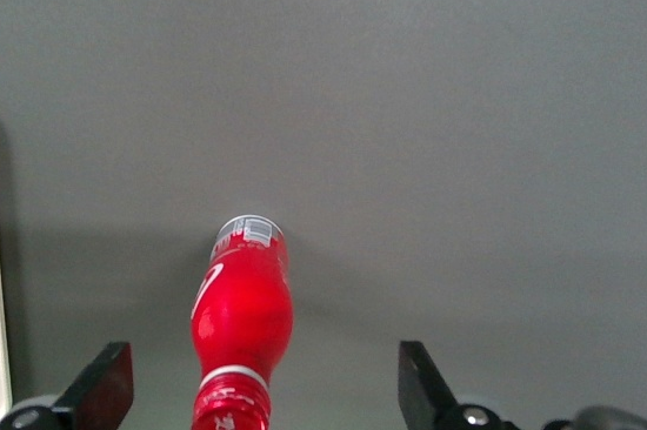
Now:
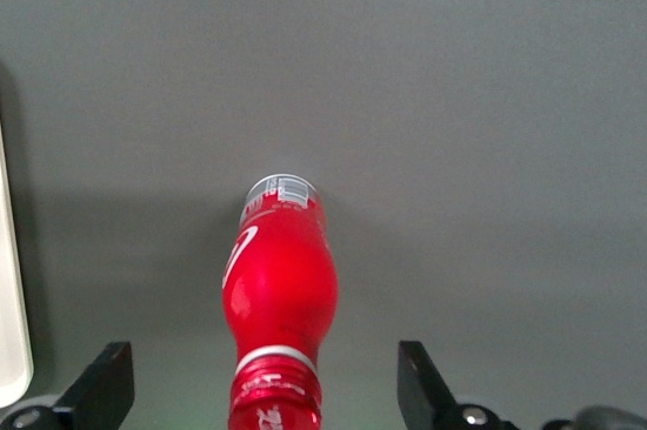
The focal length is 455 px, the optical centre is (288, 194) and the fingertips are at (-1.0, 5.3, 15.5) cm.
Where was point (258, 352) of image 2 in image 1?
[218, 370]
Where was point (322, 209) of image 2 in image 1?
[285, 247]
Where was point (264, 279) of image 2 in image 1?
[226, 308]
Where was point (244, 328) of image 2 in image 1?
[208, 350]
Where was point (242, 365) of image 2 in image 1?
[205, 382]
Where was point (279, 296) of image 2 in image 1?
[239, 323]
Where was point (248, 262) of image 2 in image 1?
[214, 294]
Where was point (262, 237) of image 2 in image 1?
[227, 273]
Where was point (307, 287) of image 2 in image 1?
[264, 316]
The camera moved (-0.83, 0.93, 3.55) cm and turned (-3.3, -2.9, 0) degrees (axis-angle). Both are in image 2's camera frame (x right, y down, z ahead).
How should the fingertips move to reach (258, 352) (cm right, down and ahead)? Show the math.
Same point in image 1: (218, 370)
Lens distortion: small, but the shift is too small to rely on once the turn is undone
Estimated depth ≈ 14.4 cm
Right of the camera = (x − centre x) × depth ÷ focal length = (258 − 288) × 14.4 ÷ 455 = -0.9 cm
Down from the camera = (y − centre y) × depth ÷ focal length = (352 − 194) × 14.4 ÷ 455 = 5.0 cm
Offset = (right, down, depth) − fingertips = (-0.9, 5.0, 14.4) − (-1.0, 5.3, 15.5) = (0.1, -0.3, -1.1) cm
Is that point where the fingertips would close? yes
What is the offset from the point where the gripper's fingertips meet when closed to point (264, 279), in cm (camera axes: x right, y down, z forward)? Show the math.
Same point in image 1: (226, 308)
Lens distortion: small
Without the rotation = (226, 308) rotated by (3.3, 2.9, 0) degrees = (250, 280)
Parallax in x = 250 − 264 = -14 px
Pixels from centre = 250 − 288 = -38 px
Depth = (focal length × move right − pixels from centre × move ahead) ÷ parallax = (455 × (-0.83) − (-38) × 3.55) ÷ (-14) = (-377.65 − (-134.9)) ÷ (-14) = -242.75 ÷ (-14) = 17.3 cm
Right of the camera = (x − centre x) × depth ÷ focal length = (264 − 288) × 17.3 ÷ 455 = -0.9 cm
Down from the camera = (y − centre y) × depth ÷ focal length = (279 − 194) × 17.3 ÷ 455 = 3.2 cm
Offset = (right, down, depth) − fingertips = (-0.9, 3.2, 17.3) − (-1.0, 5.3, 15.5) = (0.1, -2.1, 1.8) cm
Is that point where the fingertips would close? no
